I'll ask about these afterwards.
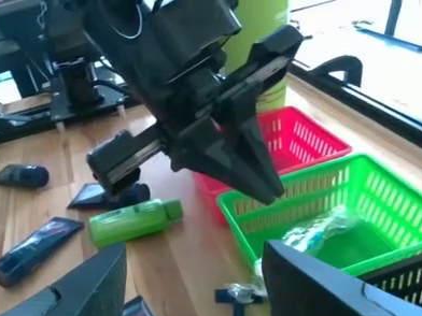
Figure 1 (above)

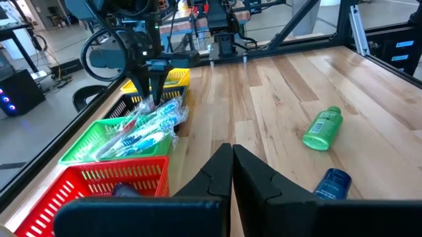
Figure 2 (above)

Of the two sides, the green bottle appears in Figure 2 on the right.
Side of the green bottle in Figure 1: left.
